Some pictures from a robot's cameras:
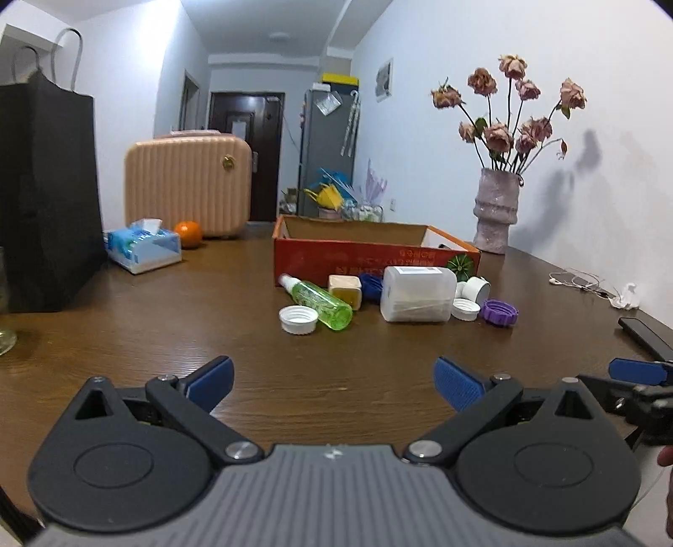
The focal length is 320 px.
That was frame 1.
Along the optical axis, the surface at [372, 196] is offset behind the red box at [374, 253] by 218.0cm.
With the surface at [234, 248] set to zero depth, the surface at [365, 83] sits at 208.3cm.
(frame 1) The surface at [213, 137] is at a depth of 61.1cm.
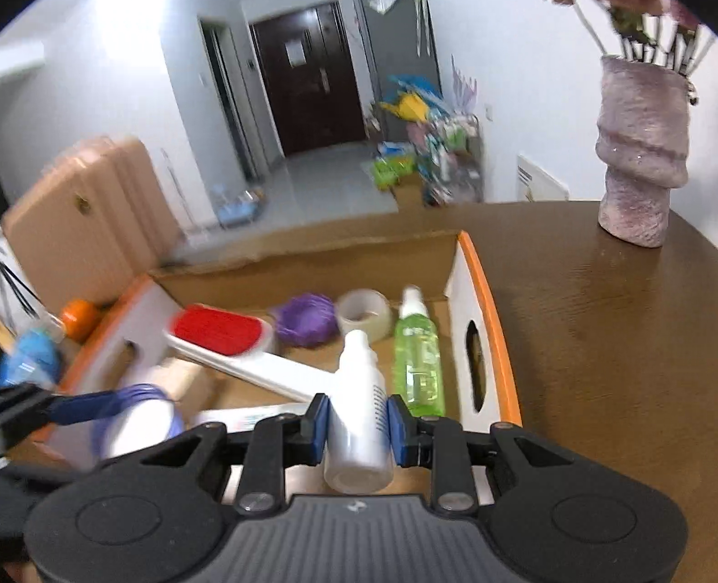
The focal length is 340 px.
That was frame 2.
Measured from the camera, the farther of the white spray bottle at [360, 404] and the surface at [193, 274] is the surface at [193, 274].
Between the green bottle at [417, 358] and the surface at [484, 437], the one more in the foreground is the surface at [484, 437].
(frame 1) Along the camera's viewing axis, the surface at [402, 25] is 178.1cm out.
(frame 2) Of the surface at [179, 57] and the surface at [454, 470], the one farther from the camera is the surface at [179, 57].
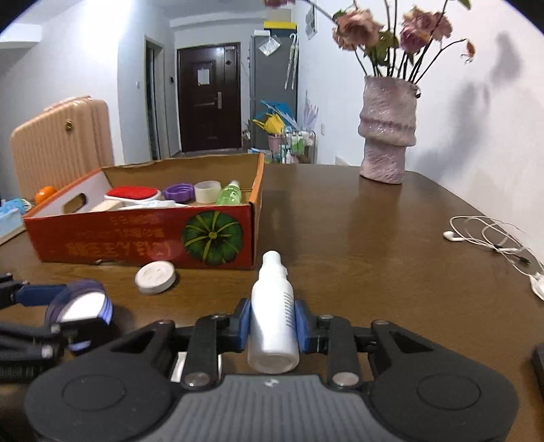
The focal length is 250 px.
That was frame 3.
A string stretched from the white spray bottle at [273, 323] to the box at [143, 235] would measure 17.1cm.
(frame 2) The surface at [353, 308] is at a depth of 29.5cm.
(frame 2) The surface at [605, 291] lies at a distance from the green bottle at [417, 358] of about 22.5cm.
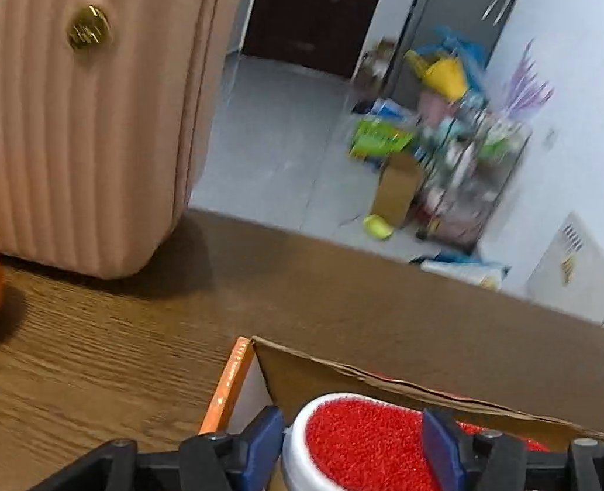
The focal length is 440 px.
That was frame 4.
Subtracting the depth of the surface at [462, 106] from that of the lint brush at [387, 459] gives -180.2cm.
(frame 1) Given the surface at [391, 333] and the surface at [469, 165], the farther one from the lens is the surface at [469, 165].
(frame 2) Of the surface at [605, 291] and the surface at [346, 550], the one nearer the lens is the surface at [346, 550].
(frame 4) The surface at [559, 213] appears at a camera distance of 129.6cm.
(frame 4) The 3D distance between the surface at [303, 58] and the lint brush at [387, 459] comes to 460.6cm.
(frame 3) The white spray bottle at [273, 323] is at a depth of 12.9cm.
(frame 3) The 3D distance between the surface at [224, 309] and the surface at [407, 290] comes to 17.6cm.
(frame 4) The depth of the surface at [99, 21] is 18.5cm.
